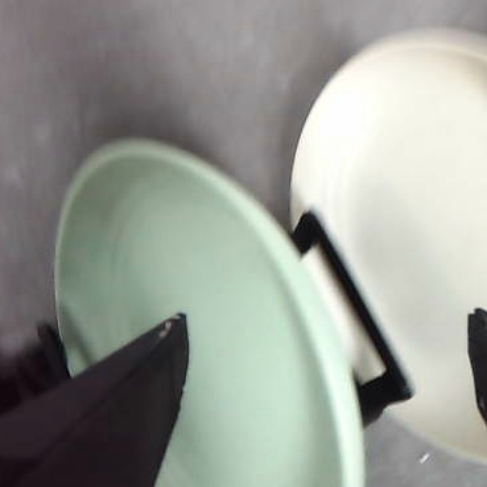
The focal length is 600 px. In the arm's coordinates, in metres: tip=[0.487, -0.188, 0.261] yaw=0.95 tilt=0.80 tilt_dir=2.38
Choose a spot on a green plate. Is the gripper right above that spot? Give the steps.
Green plate: at (162, 236)
Where the gripper would land: (290, 416)
Error right in the picture ≈ -0.058 m
Error up in the picture ≈ 0.080 m
Picture right, in the arm's axes = (cos(yaw), sin(yaw)) = (cos(0.95), sin(0.95)) = (0.582, 0.813)
Picture up, in the arm's axes = (-sin(yaw), cos(yaw)) = (-0.813, 0.582)
Move = error right * picture right + error up * picture up = -0.058 * (0.582, 0.813) + 0.080 * (-0.813, 0.582) = (-0.099, -0.001) m
New position = tip + move = (0.487, -0.188) + (-0.099, -0.001) = (0.388, -0.189) m
Length of the move = sqrt((-0.099)^2 + (-0.001)^2) = 0.099 m
Lined up (within 0.02 m)? 0.099 >= 0.02, so no
